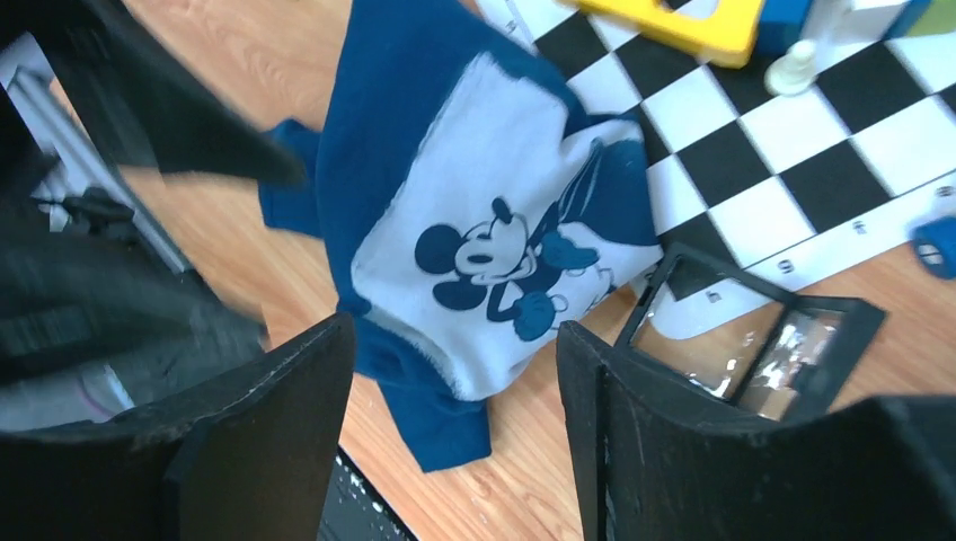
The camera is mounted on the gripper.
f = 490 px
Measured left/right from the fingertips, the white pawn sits 167 mm right.
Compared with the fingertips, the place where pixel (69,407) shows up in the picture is lower.
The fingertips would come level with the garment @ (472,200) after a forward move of 109 mm.
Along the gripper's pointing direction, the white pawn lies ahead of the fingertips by 150 mm.
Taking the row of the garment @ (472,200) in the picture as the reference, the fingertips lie below it.
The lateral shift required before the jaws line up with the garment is 5 mm right.
